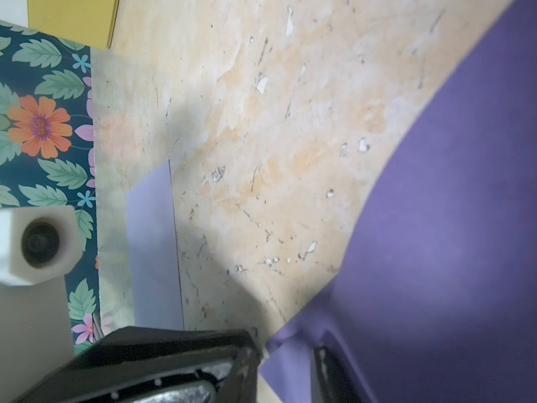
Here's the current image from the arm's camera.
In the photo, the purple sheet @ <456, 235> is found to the right of the gripper.
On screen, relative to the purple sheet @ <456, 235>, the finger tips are lower.
